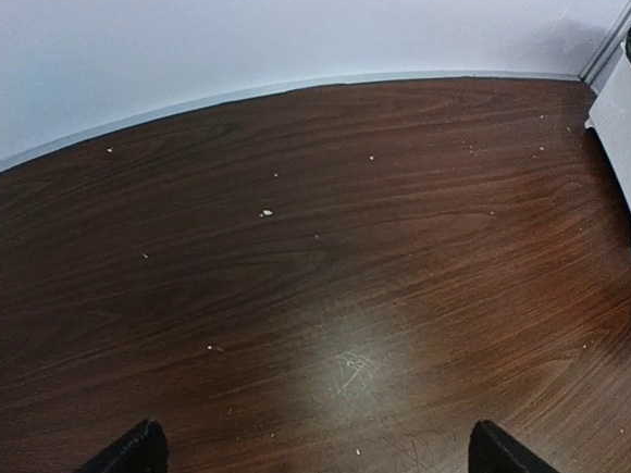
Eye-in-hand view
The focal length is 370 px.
### Depth comparison between the point at (489, 430) and the point at (24, 265): which is farther?
the point at (24, 265)

### I'd like the distance from the camera to the point at (135, 308). (Unit: inches)
around 11.9 inches

### Need depth of the point at (275, 96) from the camera. (Unit: inches)
around 17.6 inches

### I'd like the distance from the camera to the point at (245, 301). (Unit: inches)
around 12.5 inches

### how far away is the point at (116, 183) from the camera in this shot
(Unit: inches)
around 14.3 inches

### Looking at this photo, what's the depth of the point at (489, 376), in inches?
around 11.9 inches

### Between the point at (24, 265) and the point at (245, 301), what's the distance, in inches?
around 9.9 inches

